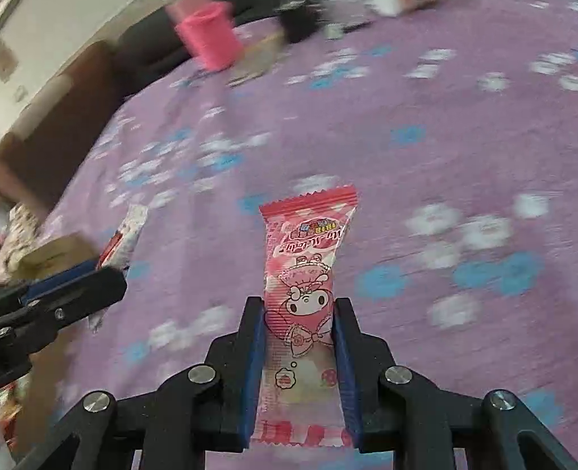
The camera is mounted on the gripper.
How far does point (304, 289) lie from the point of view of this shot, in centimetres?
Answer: Maybe 11.7 cm.
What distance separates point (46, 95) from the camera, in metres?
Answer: Approximately 1.254 m.
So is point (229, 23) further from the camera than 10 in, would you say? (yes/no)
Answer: Yes
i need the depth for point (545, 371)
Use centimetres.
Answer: Point (545, 371) sits about 12.3 cm away.
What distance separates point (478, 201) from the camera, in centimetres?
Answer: I'd say 19.2 cm.
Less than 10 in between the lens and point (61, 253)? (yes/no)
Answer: No
